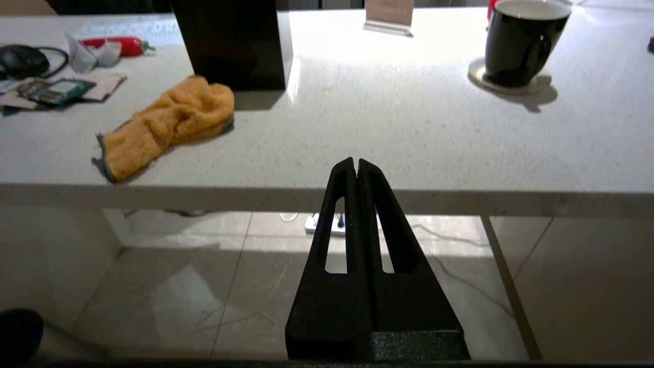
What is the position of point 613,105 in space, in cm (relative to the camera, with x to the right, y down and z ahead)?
(34.9, -10.4, 40.9)

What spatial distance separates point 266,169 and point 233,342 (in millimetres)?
845

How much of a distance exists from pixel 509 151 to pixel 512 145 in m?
0.012

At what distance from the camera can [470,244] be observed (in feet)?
3.971

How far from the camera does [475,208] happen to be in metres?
0.332

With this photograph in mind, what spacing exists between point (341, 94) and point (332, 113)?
51 millimetres

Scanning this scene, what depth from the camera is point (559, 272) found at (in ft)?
2.733

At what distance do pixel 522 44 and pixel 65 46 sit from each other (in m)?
0.782

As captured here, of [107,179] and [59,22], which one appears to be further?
[59,22]

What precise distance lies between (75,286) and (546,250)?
1.431 metres

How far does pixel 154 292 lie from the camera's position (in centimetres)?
112.5

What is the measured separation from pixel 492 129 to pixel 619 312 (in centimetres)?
55.2

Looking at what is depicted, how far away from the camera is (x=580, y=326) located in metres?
0.763

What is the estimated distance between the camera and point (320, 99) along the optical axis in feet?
1.499

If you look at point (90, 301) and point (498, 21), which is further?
point (90, 301)

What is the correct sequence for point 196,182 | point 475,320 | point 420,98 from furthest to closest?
point 475,320, point 420,98, point 196,182

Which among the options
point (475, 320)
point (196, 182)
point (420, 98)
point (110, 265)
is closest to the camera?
point (196, 182)

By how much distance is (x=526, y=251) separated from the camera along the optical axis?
1008 mm

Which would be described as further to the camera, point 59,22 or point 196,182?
point 59,22

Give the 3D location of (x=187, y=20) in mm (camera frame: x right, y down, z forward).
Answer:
(-170, -202, 398)

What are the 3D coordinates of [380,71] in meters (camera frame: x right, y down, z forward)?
(0.078, -0.181, 0.513)

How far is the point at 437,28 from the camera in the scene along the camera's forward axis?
24.95 inches

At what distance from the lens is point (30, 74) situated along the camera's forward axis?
1.633 feet
